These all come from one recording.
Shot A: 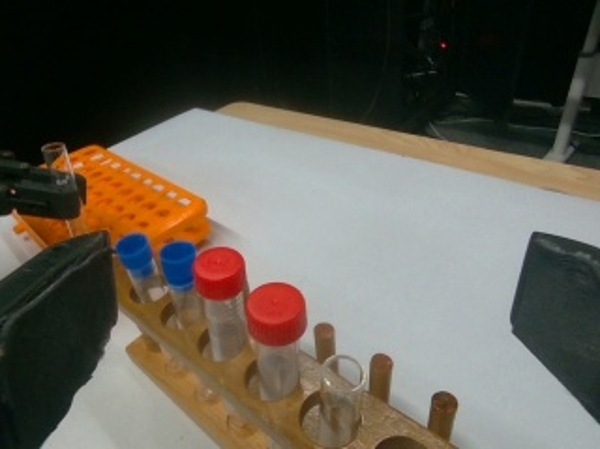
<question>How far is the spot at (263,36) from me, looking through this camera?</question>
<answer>Approximately 162.5 cm.</answer>
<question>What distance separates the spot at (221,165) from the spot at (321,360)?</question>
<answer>Approximately 36.5 cm.</answer>
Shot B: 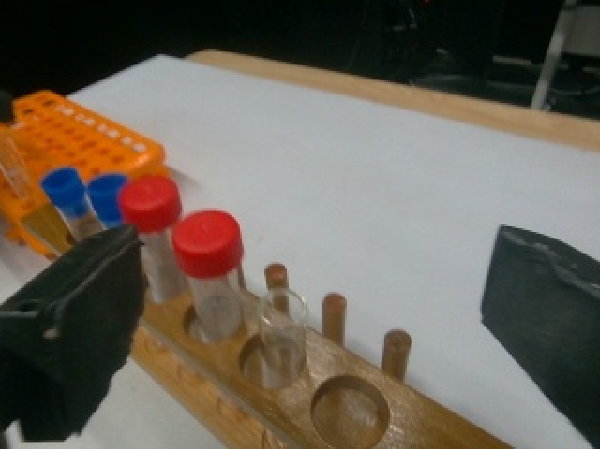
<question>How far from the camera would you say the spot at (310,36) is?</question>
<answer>Approximately 156.5 cm.</answer>
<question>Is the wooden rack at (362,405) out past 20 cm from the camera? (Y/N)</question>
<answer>N.</answer>
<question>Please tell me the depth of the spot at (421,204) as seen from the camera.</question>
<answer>Approximately 32.6 cm.</answer>
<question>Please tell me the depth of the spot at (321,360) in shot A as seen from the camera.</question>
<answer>Approximately 20.2 cm.</answer>
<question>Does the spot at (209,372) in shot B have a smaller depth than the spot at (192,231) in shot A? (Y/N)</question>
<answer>Y.</answer>
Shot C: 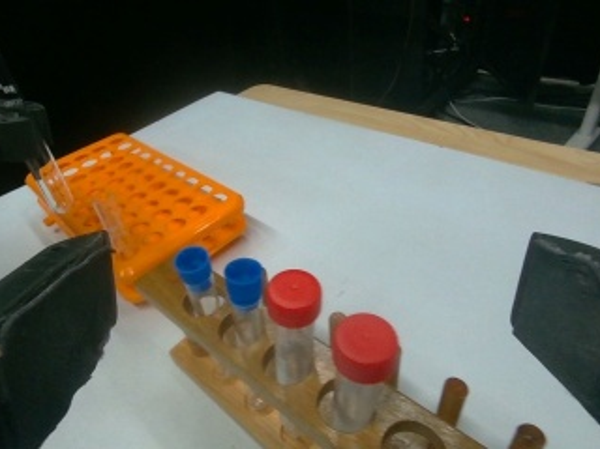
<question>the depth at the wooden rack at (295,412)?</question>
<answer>Approximately 16.2 cm.</answer>
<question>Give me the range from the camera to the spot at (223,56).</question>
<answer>Approximately 145.2 cm.</answer>
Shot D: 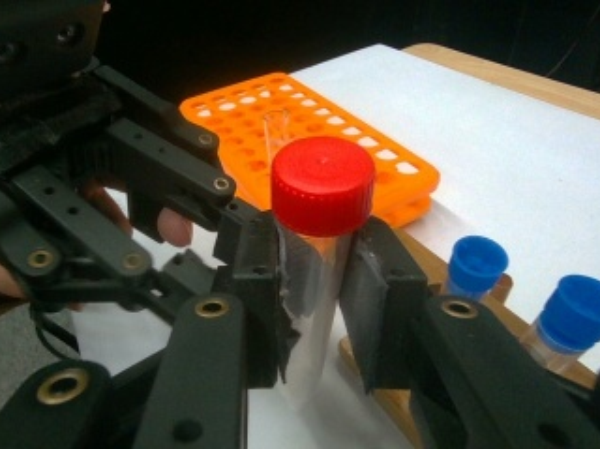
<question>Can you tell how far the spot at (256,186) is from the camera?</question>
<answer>Approximately 29.3 cm.</answer>
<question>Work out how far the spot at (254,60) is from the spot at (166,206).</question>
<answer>Approximately 113.4 cm.</answer>
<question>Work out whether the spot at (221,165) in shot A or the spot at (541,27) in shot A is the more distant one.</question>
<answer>The spot at (541,27) in shot A.</answer>
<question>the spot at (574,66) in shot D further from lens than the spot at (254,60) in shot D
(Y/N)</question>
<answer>Y.</answer>
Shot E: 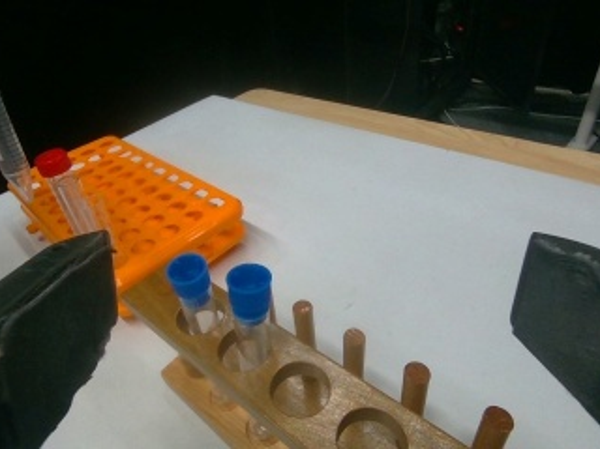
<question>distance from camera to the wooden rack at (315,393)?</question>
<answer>Approximately 15.9 cm.</answer>
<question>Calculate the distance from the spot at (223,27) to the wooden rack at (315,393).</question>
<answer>Approximately 149.5 cm.</answer>
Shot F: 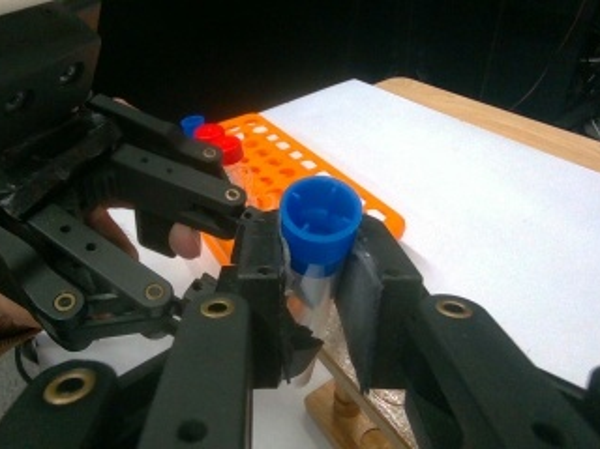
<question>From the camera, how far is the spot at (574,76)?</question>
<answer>Approximately 144.5 cm.</answer>
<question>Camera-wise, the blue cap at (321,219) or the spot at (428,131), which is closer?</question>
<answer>The blue cap at (321,219).</answer>
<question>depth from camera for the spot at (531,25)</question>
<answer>Approximately 132.7 cm.</answer>
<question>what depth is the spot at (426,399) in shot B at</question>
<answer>Approximately 12.5 cm.</answer>
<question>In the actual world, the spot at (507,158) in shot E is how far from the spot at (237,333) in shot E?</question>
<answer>Approximately 40.8 cm.</answer>
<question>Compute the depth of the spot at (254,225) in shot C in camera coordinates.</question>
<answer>Approximately 39.5 cm.</answer>
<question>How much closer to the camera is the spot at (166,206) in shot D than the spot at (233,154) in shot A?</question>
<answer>39.7 cm.</answer>
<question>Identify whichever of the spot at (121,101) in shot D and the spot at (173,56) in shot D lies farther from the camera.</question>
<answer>The spot at (173,56) in shot D.</answer>
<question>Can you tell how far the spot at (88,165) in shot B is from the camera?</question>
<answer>Approximately 32.0 cm.</answer>
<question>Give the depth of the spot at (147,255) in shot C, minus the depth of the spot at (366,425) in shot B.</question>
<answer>18.1 cm.</answer>
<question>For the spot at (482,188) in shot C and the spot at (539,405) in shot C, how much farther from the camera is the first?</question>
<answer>Approximately 16.3 cm.</answer>
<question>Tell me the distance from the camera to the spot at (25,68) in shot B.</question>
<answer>Approximately 95.8 cm.</answer>
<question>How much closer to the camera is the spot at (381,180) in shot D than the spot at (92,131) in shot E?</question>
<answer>75.2 cm.</answer>
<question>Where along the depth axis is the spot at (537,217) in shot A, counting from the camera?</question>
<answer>Approximately 37.2 cm.</answer>
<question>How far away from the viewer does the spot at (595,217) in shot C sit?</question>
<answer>Approximately 35.6 cm.</answer>
